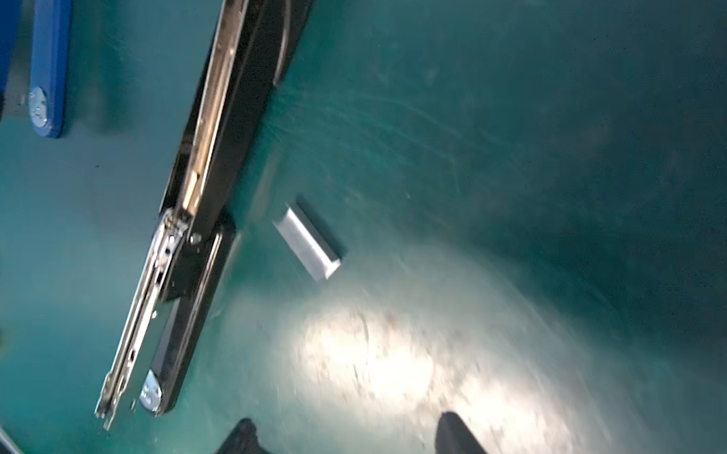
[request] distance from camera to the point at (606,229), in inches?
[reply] 4.7in, roughly.
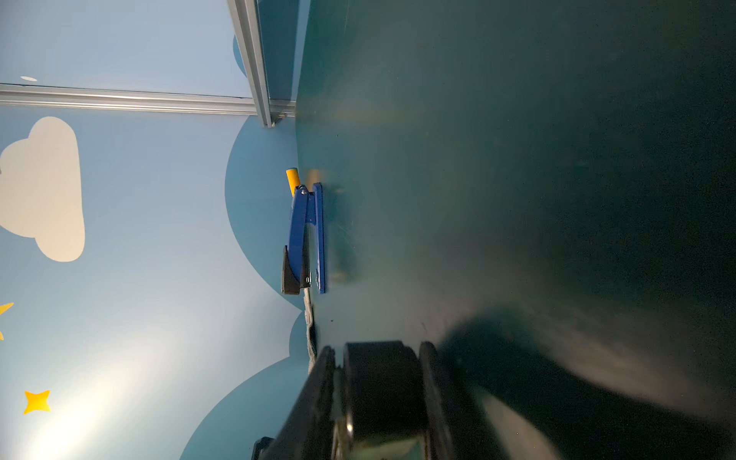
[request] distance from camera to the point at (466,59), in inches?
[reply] 2.7in, roughly.
